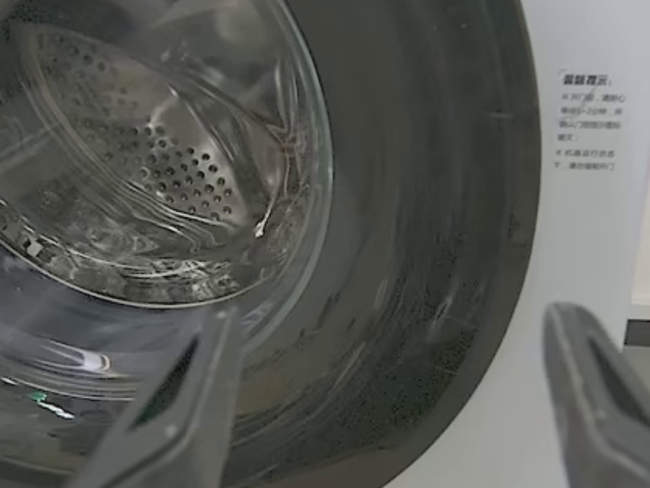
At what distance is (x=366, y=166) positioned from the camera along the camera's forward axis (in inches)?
13.82

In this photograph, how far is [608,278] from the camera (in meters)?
0.346

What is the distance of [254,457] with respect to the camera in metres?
0.433

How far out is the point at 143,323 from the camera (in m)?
0.509

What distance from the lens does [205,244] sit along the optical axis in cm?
48.2

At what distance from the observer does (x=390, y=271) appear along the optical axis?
1.209ft

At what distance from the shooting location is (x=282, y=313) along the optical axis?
1.368 ft

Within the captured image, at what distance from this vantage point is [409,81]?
0.323 meters

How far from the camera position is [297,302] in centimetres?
40.7
